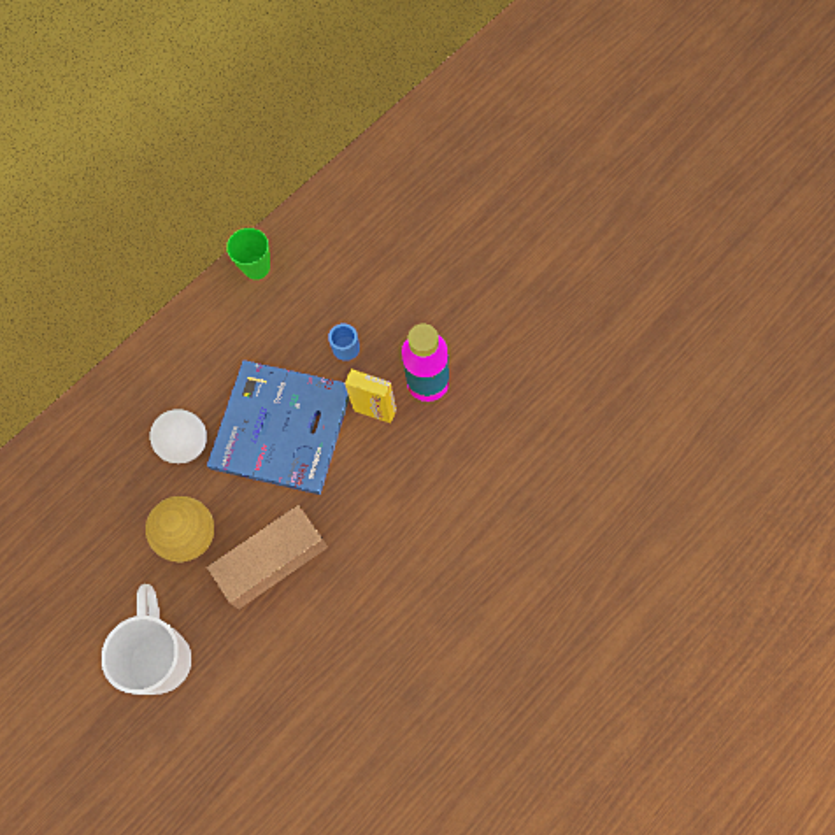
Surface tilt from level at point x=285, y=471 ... 1°
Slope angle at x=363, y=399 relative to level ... 89°
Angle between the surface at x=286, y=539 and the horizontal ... 0°
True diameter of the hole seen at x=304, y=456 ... 23 mm
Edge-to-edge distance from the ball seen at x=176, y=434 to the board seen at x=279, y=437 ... 9 mm
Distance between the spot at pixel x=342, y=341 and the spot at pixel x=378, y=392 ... 127 mm
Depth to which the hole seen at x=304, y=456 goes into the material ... 4 mm
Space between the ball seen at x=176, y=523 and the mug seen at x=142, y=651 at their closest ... 29 mm
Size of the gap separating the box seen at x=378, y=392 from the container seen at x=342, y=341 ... 46 mm
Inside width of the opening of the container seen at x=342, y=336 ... 25 mm
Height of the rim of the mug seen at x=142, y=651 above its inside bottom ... 59 mm
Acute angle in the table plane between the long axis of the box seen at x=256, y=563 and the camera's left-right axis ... 35°
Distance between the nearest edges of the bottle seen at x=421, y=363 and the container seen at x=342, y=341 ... 61 mm
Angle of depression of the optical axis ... 69°
